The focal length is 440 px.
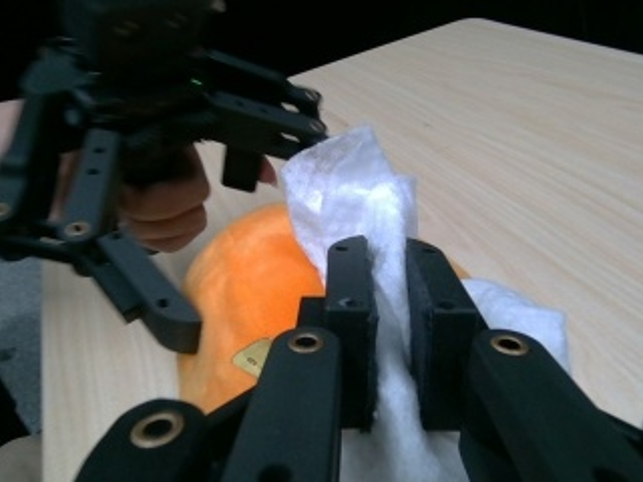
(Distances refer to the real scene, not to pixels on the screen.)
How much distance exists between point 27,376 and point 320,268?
4.267 feet

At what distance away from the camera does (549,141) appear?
35.5 centimetres

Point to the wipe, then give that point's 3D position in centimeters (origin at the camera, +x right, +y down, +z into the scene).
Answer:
(344, 189), at (0.7, -1.5, 12.6)

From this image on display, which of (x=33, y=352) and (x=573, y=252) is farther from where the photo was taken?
(x=33, y=352)

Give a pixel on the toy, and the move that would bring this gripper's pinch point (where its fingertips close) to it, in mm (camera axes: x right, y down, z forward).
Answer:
[244, 280], offset (-34, 4, 7)

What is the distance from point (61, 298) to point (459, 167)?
30.9 centimetres

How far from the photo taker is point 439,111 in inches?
16.82

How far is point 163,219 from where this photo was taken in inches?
8.45

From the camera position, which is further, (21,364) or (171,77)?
(21,364)

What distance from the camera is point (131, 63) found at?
0.17 meters

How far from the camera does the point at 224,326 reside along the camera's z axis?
108mm

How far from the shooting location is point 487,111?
1.348ft

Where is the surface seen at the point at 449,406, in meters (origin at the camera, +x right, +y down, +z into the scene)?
(0.023, 0.030, 0.077)

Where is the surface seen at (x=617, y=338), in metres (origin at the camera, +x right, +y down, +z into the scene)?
(0.147, 0.049, 0.211)

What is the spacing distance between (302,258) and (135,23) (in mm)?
112

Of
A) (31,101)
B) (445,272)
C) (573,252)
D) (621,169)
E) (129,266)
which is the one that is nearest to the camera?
(445,272)

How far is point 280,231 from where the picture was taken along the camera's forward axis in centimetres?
13.9

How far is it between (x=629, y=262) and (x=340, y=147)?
20.6cm

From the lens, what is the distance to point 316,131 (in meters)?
0.20
